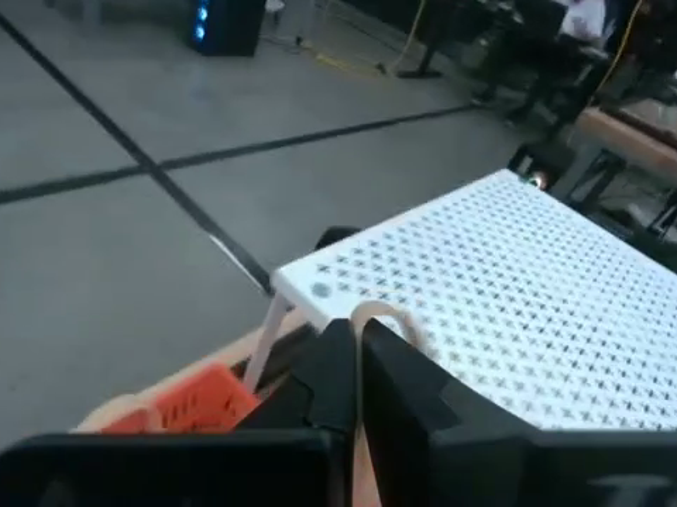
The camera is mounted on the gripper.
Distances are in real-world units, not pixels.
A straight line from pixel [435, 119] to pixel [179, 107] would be 209.4 centimeters long.
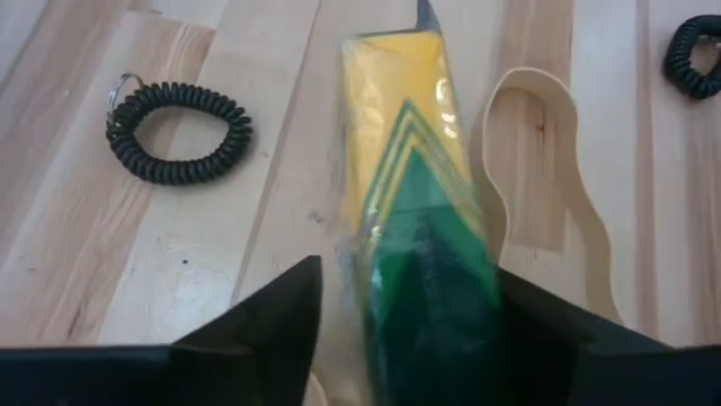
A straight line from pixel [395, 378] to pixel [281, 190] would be 10.3 centimeters long.
